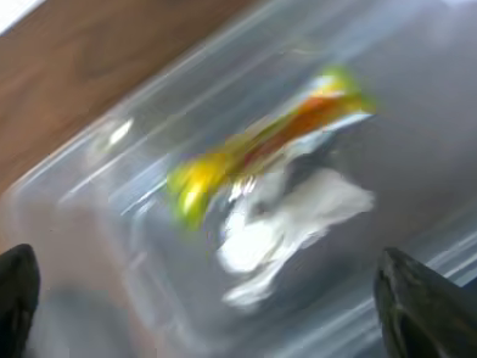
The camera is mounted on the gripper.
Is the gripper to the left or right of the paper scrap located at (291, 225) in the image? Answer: left
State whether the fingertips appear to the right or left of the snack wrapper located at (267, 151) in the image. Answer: left
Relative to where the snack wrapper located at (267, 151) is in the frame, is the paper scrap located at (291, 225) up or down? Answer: down
